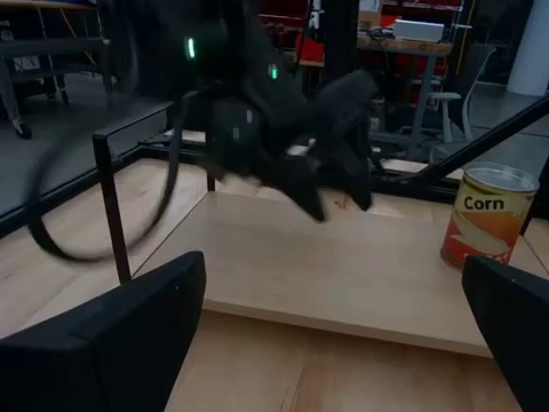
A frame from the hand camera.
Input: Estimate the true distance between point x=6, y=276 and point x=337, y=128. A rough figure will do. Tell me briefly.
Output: I'd say 369 mm.
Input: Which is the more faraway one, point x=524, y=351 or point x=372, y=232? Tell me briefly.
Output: Point x=372, y=232, by depth.
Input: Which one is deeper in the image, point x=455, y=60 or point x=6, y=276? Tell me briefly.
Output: Probably point x=455, y=60.
